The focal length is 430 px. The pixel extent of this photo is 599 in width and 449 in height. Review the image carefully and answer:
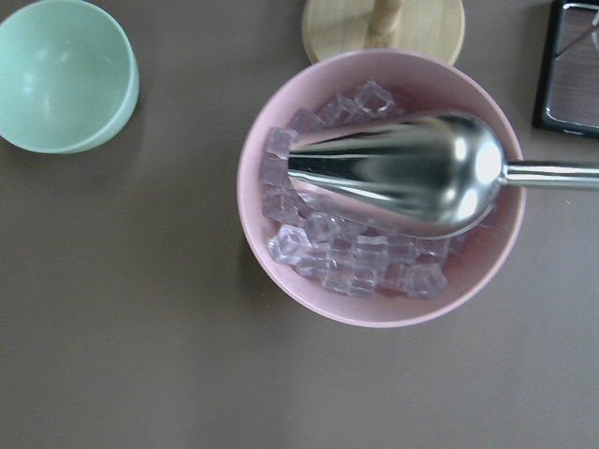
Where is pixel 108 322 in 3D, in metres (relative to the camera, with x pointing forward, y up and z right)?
(0.391, -0.090, -0.174)

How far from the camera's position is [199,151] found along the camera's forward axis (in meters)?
0.40

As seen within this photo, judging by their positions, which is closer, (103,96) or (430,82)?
(430,82)

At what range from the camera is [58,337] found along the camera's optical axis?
392 mm

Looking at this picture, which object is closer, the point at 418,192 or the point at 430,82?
the point at 418,192

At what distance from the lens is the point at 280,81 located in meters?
0.41

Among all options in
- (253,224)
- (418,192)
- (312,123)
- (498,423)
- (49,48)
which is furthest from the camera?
(49,48)

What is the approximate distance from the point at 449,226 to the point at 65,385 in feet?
1.17

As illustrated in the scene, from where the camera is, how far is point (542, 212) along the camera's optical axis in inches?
15.22

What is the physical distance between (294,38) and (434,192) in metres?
0.22

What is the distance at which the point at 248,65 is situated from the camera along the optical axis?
410 millimetres

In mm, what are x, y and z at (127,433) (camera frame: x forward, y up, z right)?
(381, -186, -153)

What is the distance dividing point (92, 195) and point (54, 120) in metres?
0.08

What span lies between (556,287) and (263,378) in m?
0.27

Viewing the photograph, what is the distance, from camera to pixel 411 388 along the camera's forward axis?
37.6cm

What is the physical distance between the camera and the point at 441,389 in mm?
375

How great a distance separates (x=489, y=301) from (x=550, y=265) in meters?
0.06

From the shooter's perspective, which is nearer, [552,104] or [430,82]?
[430,82]

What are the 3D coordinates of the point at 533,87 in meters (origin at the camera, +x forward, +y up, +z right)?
(0.397, 0.125, 0.215)

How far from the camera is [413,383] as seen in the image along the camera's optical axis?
0.38 meters

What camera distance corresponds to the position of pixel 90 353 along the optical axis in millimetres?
389

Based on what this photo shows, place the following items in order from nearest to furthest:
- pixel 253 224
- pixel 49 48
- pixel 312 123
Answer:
pixel 253 224 < pixel 312 123 < pixel 49 48

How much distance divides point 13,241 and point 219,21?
11.20 inches
